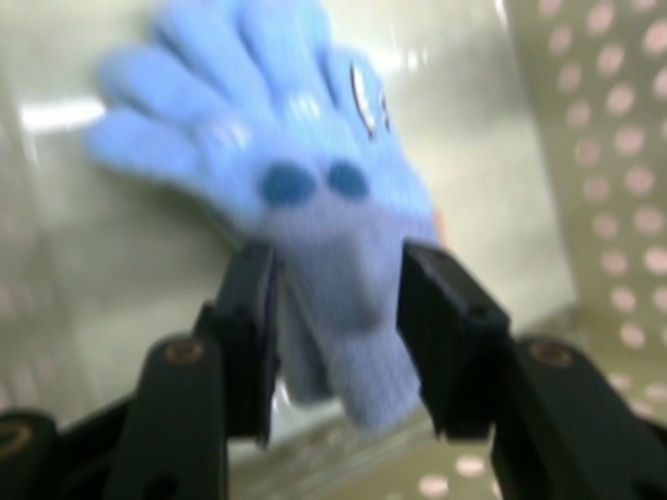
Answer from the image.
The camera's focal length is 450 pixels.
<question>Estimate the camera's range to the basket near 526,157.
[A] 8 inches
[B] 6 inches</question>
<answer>A</answer>
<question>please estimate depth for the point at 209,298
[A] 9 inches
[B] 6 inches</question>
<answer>B</answer>
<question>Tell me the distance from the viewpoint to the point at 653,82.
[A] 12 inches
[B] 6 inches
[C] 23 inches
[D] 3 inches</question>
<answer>B</answer>
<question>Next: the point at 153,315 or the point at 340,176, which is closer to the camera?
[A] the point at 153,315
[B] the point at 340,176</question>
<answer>B</answer>
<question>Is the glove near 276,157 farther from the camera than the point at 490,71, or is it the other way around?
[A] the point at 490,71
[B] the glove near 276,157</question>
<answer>A</answer>
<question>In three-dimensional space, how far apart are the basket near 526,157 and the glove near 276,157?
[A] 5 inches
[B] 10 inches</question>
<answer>A</answer>
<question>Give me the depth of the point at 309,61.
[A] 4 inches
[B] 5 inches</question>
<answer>B</answer>
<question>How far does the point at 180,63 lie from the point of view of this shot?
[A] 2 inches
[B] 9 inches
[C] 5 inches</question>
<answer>C</answer>
